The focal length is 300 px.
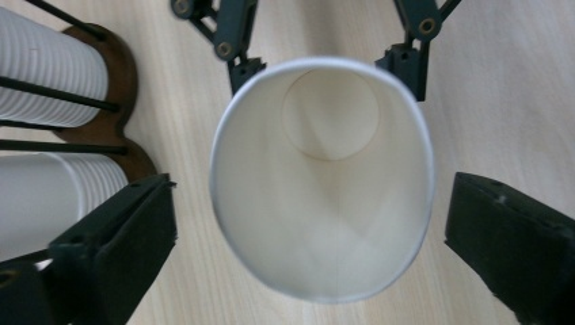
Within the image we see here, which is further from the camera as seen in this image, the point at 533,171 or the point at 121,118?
the point at 121,118

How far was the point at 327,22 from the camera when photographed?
213 mm

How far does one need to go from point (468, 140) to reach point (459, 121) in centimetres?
1.4

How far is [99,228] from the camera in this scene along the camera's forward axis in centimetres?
6.2

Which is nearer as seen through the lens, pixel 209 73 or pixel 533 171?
pixel 533 171

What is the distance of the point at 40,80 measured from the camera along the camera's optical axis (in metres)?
0.195

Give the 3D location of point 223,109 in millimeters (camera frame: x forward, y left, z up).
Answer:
(233, 51, 43)

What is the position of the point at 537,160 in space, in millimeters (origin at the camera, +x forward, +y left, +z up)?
(181, -155, 1)

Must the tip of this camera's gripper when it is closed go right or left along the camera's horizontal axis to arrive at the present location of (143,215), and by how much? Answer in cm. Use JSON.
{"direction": "left", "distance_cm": 4.6}

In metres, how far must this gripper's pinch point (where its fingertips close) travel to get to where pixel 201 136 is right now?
0.150

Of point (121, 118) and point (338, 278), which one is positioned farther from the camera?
point (121, 118)

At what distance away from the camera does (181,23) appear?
0.241 metres

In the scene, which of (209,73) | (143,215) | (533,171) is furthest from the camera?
(209,73)

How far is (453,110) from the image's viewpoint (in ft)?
0.633

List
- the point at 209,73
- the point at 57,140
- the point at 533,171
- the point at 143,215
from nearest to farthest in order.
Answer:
the point at 143,215
the point at 533,171
the point at 209,73
the point at 57,140

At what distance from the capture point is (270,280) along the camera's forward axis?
0.087 m

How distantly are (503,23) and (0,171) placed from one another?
31.6 centimetres

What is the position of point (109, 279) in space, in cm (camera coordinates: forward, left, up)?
(6.0, 3.7, -2.4)

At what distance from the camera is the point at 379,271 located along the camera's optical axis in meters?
0.086

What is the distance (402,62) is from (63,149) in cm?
21.0

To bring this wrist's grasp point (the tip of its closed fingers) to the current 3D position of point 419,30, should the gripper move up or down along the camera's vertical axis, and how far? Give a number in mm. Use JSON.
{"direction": "up", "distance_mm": 49}

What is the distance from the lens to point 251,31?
0.335 ft

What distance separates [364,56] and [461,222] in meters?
0.158

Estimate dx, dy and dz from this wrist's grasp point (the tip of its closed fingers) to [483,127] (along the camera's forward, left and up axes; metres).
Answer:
(0.075, -0.117, 0.030)

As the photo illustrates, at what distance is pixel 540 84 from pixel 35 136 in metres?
0.406

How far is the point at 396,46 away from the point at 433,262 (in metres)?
0.156

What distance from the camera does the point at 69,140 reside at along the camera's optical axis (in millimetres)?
254
